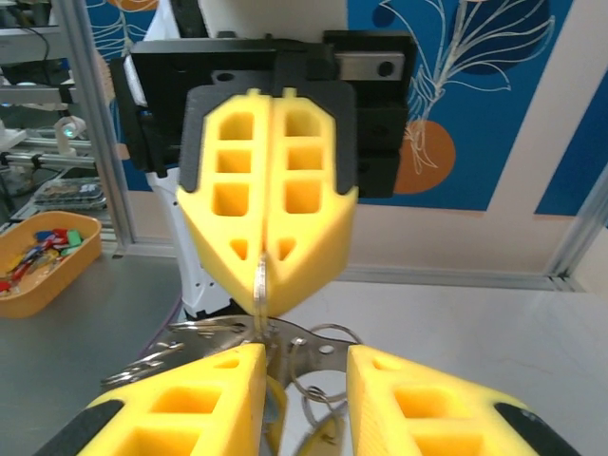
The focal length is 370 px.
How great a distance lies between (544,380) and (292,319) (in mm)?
443

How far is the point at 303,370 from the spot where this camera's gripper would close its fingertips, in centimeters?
1.5

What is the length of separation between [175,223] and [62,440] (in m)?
0.418

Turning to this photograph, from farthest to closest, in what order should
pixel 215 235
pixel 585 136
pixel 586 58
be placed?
pixel 585 136 > pixel 586 58 > pixel 215 235

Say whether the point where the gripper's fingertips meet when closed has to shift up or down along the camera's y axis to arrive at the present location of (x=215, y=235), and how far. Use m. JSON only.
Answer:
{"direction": "up", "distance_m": 0.032}

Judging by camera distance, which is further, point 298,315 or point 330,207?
point 298,315

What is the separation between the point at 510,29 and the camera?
0.605 m

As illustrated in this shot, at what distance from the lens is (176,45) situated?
5.07 inches

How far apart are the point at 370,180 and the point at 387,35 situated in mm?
57

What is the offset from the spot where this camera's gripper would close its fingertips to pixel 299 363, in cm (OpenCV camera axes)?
(-0.2, 0.5, 1.2)

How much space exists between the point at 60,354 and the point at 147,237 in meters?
0.306

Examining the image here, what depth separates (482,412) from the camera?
6.1 centimetres

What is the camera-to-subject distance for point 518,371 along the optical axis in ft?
2.083

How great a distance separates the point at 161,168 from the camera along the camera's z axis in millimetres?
432

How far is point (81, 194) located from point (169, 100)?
937 millimetres

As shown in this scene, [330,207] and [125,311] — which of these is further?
[125,311]

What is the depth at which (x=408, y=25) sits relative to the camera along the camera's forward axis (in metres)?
0.600

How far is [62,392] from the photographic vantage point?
1.789 feet

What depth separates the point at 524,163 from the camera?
0.749 metres

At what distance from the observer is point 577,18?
59.7cm

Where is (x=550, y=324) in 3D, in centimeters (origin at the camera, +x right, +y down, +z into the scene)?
(49.0, 19.0, 72.9)

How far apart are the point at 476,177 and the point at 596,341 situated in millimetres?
382

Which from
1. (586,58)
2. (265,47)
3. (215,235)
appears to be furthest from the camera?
(586,58)

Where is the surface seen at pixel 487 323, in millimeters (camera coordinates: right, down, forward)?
(360, 185, 719)

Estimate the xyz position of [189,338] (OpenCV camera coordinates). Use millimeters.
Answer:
(-36, 35, 117)

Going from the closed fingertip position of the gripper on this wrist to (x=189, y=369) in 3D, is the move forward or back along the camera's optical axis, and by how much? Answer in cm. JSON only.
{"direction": "back", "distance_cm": 1.8}

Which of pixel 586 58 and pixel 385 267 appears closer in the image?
pixel 586 58
